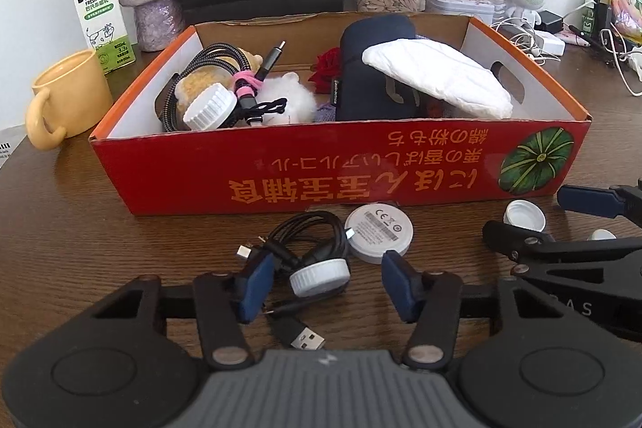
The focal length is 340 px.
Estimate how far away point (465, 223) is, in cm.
20.4
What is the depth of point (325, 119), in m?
0.283
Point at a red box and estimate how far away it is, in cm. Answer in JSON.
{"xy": [331, 172], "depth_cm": 19.0}
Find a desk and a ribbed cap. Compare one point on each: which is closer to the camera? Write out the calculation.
Desk: at (62, 257), depth ≈ 18.7 cm
Ribbed cap: at (320, 275), depth ≈ 15.1 cm
Compare the depths: 15.1 < 18.7
Closer to the camera: ribbed cap
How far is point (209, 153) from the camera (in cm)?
17.6
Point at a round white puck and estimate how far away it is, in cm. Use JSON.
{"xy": [379, 233], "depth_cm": 19.2}
